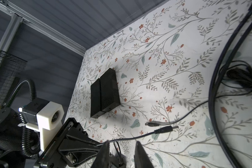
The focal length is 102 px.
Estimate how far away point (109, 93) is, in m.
0.348
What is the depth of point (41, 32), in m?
0.630
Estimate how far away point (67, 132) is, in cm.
20.5
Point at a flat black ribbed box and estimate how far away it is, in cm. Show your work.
Location: (106, 92)
Edges: (109, 68), (111, 110)
Size in the image = sqrt((111 - 109)^2 + (110 - 68)^2) = 42 px
True size: about 14.7 cm
Depth = focal length * true size / size in the image = 102 * 14.7 / 42 = 35.7 cm
